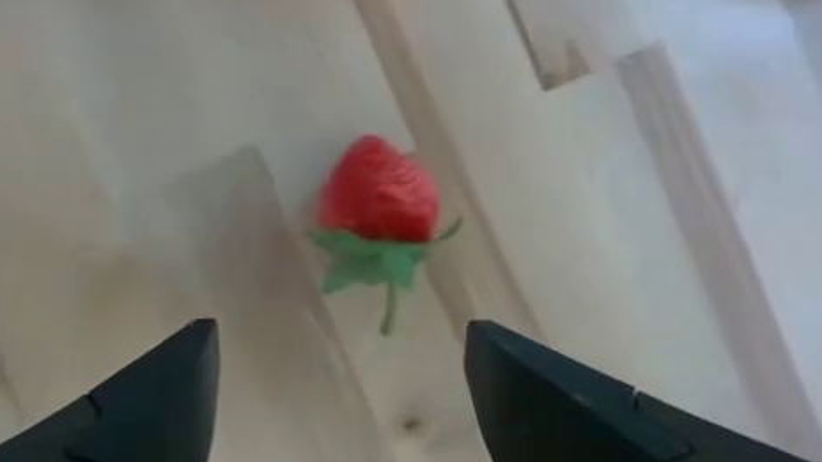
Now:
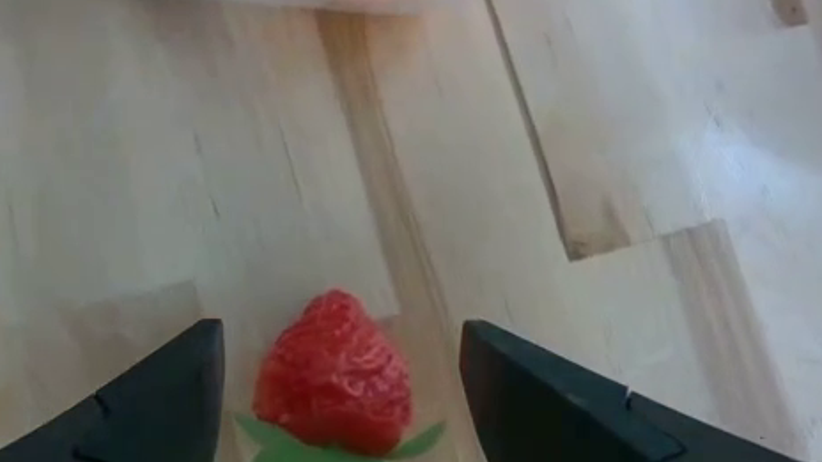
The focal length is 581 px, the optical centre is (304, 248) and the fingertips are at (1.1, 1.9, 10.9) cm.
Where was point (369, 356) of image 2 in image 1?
[402, 174]
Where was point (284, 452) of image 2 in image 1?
[349, 250]
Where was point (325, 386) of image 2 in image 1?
[374, 196]
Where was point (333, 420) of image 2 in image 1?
[384, 219]
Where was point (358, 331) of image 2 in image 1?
[391, 157]
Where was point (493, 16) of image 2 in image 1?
out of view
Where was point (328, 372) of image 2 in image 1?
[375, 186]
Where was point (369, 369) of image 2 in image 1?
[404, 181]
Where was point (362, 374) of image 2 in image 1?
[399, 186]
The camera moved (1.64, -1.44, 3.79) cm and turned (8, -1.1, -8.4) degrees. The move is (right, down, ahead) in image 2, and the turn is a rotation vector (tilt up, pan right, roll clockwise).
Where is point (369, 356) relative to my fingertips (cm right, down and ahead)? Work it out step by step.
Same point in image 1: (402, 174)
Lens distortion: small
Without the rotation = (402, 174) rotated by (-8, 1.1, 8.4) degrees = (417, 271)
Shift in y = 271 − 356 = -85 px
Pixels from centre = 271 − 248 = 23 px
Depth = (focal length × move down − pixels from centre × move ahead) ÷ shift = (581 × (-1.44) − 23 × 3.79) ÷ (-85) = (-836.64 − 87.17) ÷ (-85) = -923.81 ÷ (-85) = 10.9 cm
Right of the camera = (x − centre x) × depth ÷ focal length = (369 − 304) × 10.9 ÷ 581 = 1.2 cm
Down from the camera = (y − centre y) × depth ÷ focal length = (356 − 248) × 10.9 ÷ 581 = 2.0 cm
From the fingertips = (right, down, depth) − fingertips = (1.2, 2.0, 10.9) − (1.1, 1.9, 10.9) = (0.1, 0.1, 0.0) cm
Between the fingers? yes
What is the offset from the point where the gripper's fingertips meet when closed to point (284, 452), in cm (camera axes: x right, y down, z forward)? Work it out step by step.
Same point in image 1: (349, 250)
Lens distortion: small
Without the rotation = (349, 250) rotated by (-8, 1.1, 8.4) degrees = (354, 339)
Shift in y = 339 − 452 = -113 px
Pixels from centre = 339 − 248 = 91 px
Depth = (focal length × move down − pixels from centre × move ahead) ÷ shift = (581 × (-1.44) − 91 × 3.79) ÷ (-113) = (-836.64 − 344.89) ÷ (-113) = -1181.53 ÷ (-113) = 10.5 cm
Right of the camera = (x − centre x) × depth ÷ focal length = (284 − 304) × 10.5 ÷ 581 = -0.4 cm
Down from the camera = (y − centre y) × depth ÷ focal length = (452 − 248) × 10.5 ÷ 581 = 3.7 cm
From the fingertips = (right, down, depth) − fingertips = (-0.4, 3.7, 10.5) − (1.1, 1.9, 10.9) = (-1.5, 1.8, -0.4) cm
Between the fingers? maybe
